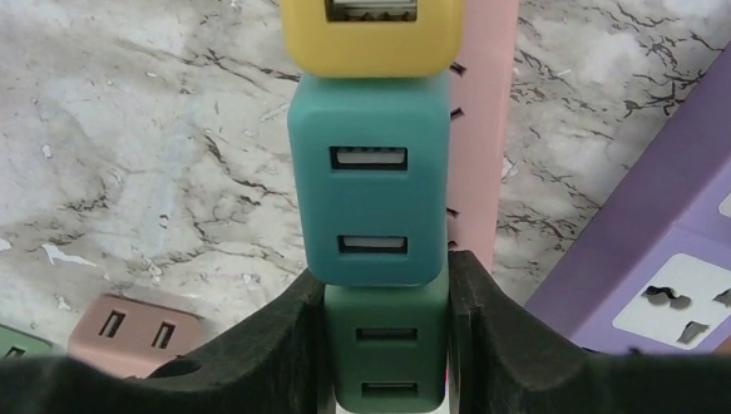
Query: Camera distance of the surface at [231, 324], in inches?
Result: Roughly 8.8 inches
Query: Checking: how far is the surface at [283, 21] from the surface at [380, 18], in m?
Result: Roughly 0.014 metres
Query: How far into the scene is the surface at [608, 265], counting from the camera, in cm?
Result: Roughly 16.5 centimetres
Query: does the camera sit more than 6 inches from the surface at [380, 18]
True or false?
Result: False
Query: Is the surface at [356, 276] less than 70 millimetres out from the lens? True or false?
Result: False
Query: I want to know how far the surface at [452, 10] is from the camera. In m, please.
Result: Roughly 0.073 metres
